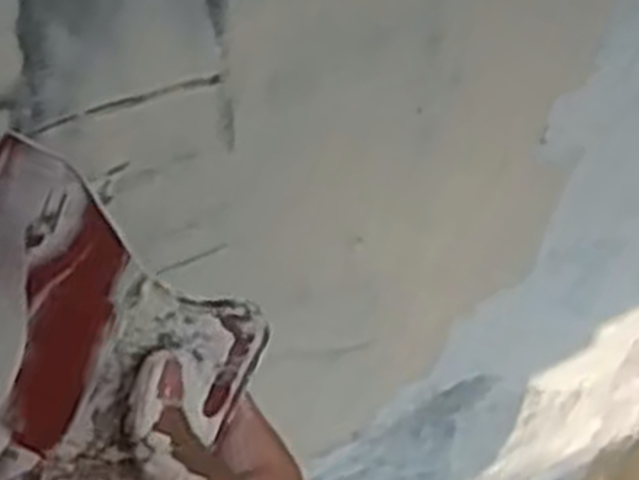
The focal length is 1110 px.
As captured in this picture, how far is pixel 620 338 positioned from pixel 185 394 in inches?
26.35

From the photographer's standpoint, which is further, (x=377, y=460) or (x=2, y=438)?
(x=377, y=460)

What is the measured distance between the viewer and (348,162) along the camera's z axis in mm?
535

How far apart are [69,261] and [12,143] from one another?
0.04 m

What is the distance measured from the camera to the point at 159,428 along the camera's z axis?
32.7 cm

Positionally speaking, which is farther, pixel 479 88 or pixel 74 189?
pixel 479 88

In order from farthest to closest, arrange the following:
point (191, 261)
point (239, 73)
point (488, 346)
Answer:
point (488, 346) > point (191, 261) > point (239, 73)

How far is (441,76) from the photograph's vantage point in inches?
20.50

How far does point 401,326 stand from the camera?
711 millimetres

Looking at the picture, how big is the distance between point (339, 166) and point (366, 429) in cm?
32.1

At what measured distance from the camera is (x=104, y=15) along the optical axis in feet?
1.27

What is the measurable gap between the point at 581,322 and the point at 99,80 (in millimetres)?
552

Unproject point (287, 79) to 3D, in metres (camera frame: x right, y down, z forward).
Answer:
(-0.013, -0.067, 0.464)

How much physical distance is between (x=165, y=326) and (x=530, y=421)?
692mm

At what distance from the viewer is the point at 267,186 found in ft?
1.69

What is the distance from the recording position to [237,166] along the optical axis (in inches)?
19.31

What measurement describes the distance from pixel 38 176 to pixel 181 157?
0.12 metres

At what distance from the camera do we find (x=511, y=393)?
35.59 inches

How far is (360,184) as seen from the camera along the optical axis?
1.818 ft

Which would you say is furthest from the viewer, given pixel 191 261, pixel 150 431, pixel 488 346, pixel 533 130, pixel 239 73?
pixel 488 346

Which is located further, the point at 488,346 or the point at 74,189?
the point at 488,346

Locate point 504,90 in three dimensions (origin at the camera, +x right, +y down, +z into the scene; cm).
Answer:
(9.2, -7.5, 55.8)

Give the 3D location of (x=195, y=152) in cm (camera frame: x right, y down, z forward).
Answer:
(-5.2, -3.7, 47.0)
